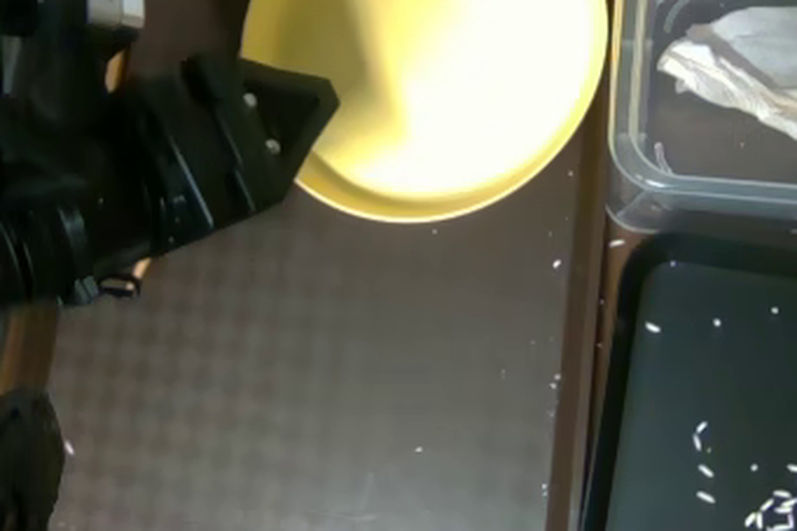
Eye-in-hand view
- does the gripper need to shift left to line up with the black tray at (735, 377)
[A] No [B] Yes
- A
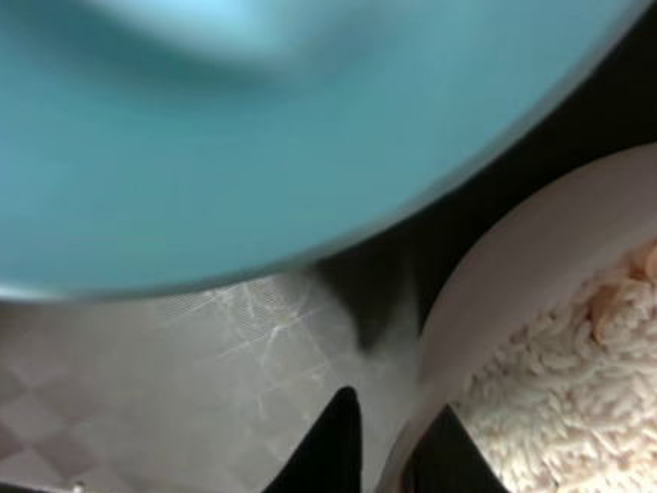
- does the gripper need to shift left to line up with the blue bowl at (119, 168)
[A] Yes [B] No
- A
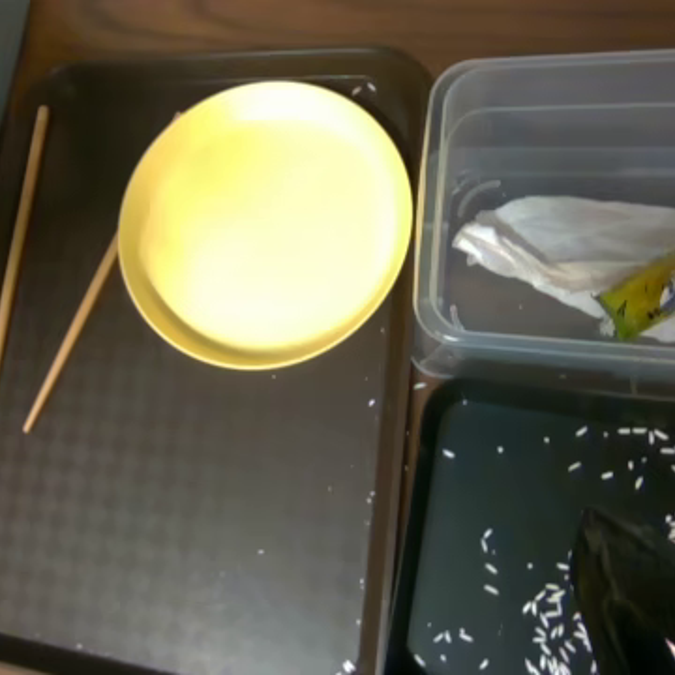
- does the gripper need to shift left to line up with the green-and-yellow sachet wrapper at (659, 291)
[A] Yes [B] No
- B
